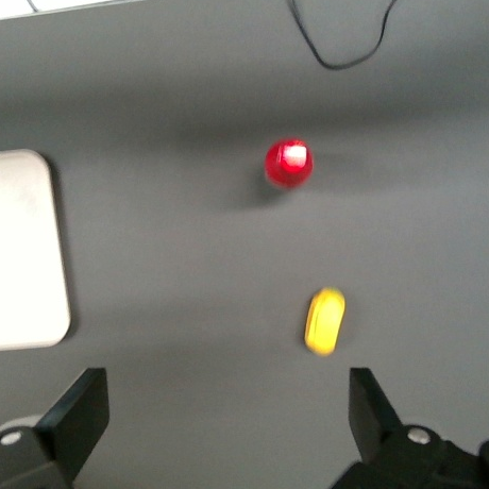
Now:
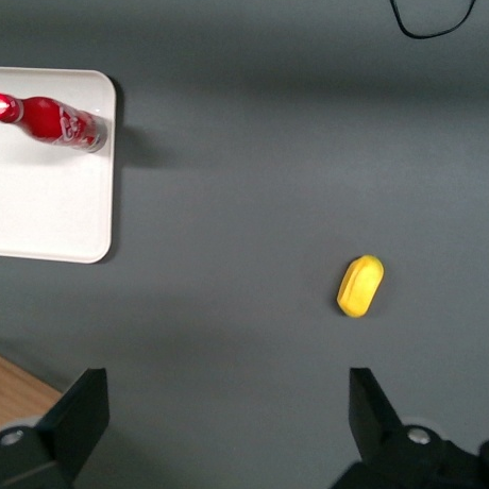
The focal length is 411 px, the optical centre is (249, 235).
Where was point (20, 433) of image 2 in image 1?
on the gripper
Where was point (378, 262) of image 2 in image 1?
[338, 293]
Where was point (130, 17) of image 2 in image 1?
[51, 92]
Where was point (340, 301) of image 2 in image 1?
[308, 339]
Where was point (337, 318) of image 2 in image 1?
[308, 356]
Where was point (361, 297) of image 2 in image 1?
[328, 331]
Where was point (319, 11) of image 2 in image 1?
[237, 57]
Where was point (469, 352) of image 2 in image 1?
[443, 366]
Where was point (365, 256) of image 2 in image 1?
[324, 290]
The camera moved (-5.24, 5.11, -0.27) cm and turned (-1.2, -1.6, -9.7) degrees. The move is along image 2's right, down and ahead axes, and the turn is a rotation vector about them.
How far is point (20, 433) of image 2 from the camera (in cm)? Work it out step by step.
Match in image 1: it moves with the camera, so can't triangulate
Estimated depth ≈ 9.9 cm
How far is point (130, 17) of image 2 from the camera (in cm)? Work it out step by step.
Match in image 1: (51, 92)
Lens distortion: small
Without the rotation = (51, 92) rotated by (1.2, 1.6, 9.7) degrees = (91, 54)
Shift in x = 91 − 130 = -39 px
Pixels from centre = 91 − 249 = -158 px
Depth = (focal length × move right − pixels from centre × move ahead) / shift = (411 × (-5.24) − (-158) × (-0.27)) / (-39) = (-2153.64 − 42.66) / (-39) = -2196.3 / (-39) = 56.3 cm
